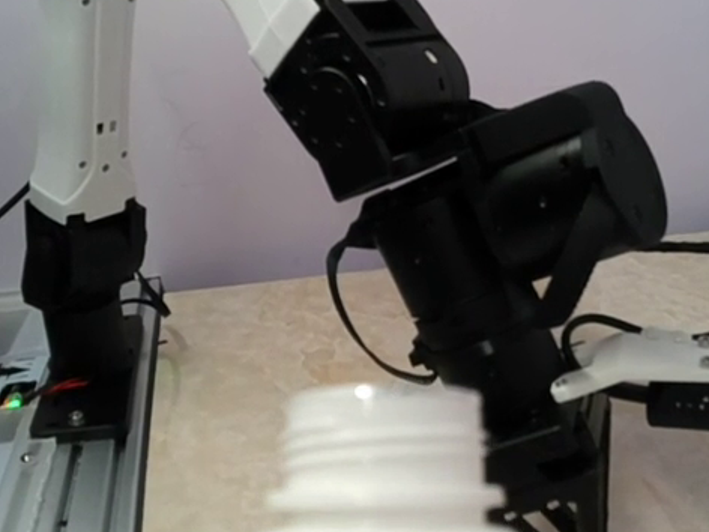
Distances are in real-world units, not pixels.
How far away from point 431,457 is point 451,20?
2.506ft

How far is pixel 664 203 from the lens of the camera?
29.8 centimetres

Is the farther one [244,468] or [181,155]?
[181,155]

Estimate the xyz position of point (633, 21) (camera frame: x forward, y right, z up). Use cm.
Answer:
(82.9, 32.2, 28.1)

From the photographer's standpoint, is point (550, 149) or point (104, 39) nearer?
point (550, 149)

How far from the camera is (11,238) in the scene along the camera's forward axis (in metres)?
0.762

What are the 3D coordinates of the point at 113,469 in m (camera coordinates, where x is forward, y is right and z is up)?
(0.478, -0.156, -0.132)

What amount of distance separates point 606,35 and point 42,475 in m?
0.725

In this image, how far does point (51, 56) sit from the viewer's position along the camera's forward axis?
18.23 inches

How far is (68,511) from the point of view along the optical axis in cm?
44.1

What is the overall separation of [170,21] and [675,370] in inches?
23.92

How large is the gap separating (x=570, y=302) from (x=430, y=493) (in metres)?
0.222

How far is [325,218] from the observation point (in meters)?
0.842

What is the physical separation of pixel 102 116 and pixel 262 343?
0.249 m

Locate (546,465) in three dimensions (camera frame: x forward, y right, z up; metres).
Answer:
(0.322, 0.083, -0.087)

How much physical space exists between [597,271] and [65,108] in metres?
0.538

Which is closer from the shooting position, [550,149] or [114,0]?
[550,149]

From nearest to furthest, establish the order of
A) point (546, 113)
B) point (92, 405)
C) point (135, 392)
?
point (546, 113)
point (92, 405)
point (135, 392)

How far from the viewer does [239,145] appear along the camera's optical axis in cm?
79.3

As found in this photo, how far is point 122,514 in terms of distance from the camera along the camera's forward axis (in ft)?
1.416

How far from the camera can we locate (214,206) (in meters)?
0.810

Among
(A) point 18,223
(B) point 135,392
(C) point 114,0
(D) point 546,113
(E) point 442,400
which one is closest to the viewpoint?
(E) point 442,400

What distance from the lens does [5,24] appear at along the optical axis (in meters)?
0.692
